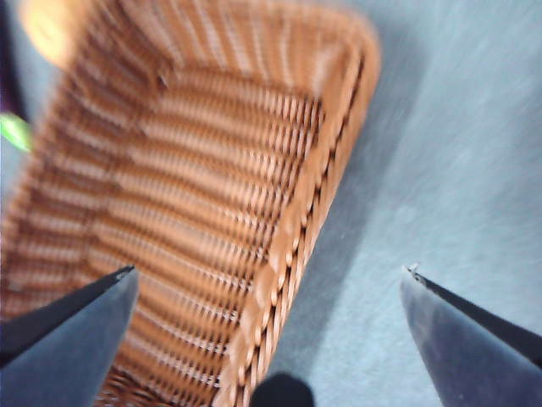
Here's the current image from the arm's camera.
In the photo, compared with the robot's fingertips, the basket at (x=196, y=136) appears higher.
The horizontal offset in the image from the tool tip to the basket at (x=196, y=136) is 58 mm to the left.
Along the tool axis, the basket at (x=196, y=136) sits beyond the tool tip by 161 mm.
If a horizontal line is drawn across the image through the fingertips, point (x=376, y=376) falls below it.
